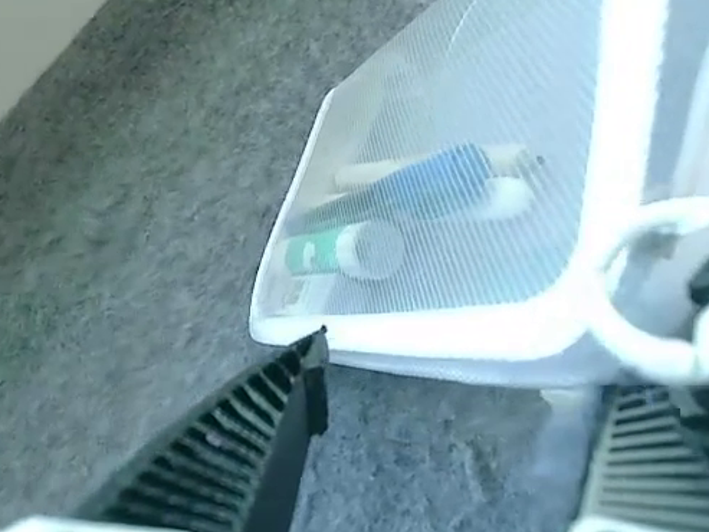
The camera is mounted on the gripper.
camera depth of point (16, 331) (centimetres) = 36.1
depth to point (39, 181) (centimetres) = 40.8
camera depth of point (183, 489) (centimetres) = 8.9
line length point (39, 181) to point (183, 489) (centimetres) = 37.3
distance point (28, 183) to point (131, 524) (centimetres) = 38.5
far object point (131, 524) vs point (332, 42) = point (332, 42)
point (28, 183) camera depth (centimetres) = 41.1
